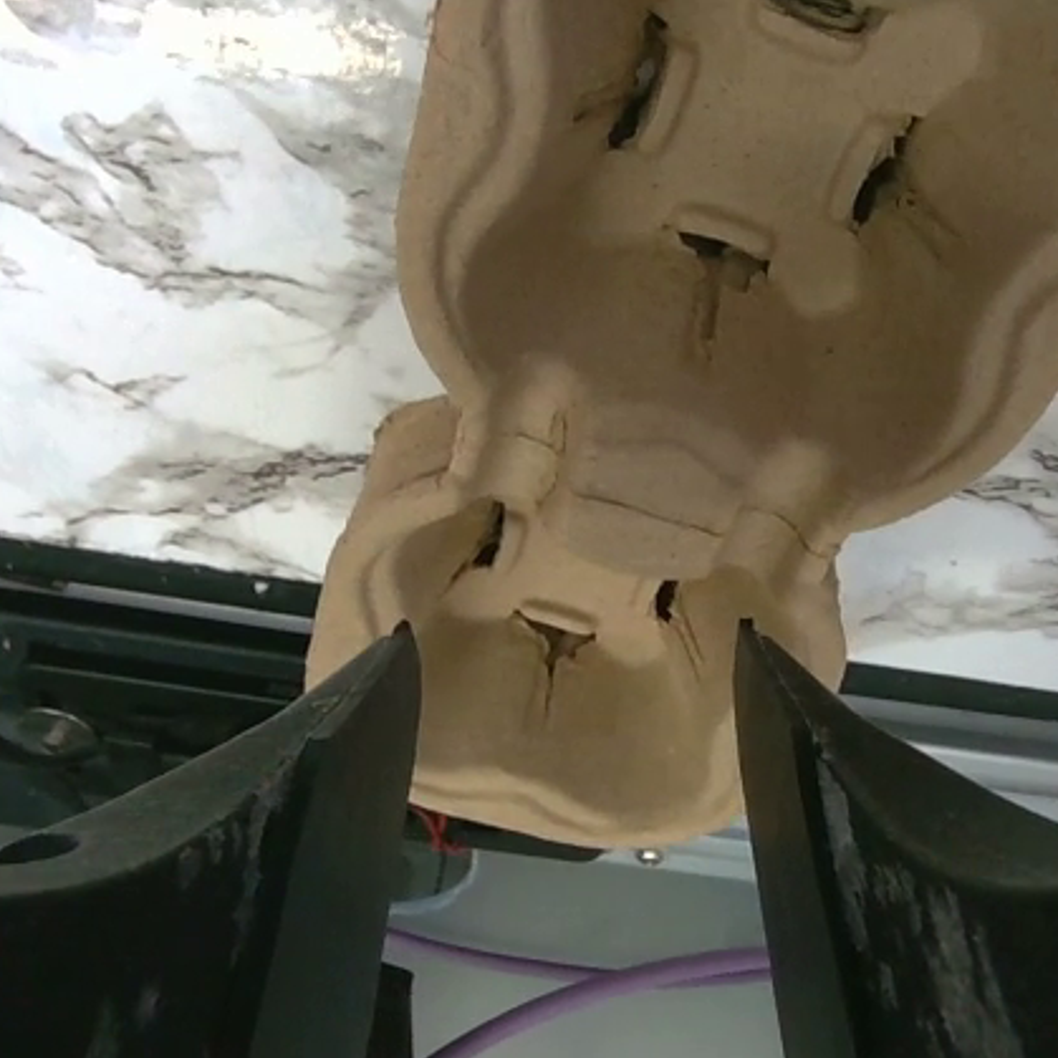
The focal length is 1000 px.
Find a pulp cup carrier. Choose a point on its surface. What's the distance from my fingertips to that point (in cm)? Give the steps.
Where the fingertips would meet: at (574, 649), depth: about 14.9 cm
Pulp cup carrier: at (811, 238), depth: about 18.3 cm
Ahead = object depth - fingertip depth = 18.3 - 14.9 = 3.4 cm
Right of the fingertips: about 4.2 cm
Down from the fingertips: about -7.1 cm
Total distance = sqrt(ahead^2 + right^2 + down^2) = sqrt(3.4^2 + 4.2^2 + (-7.1)^2) = 8.9 cm
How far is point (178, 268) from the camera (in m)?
0.229
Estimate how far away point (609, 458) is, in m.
0.170
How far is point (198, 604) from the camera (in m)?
0.309
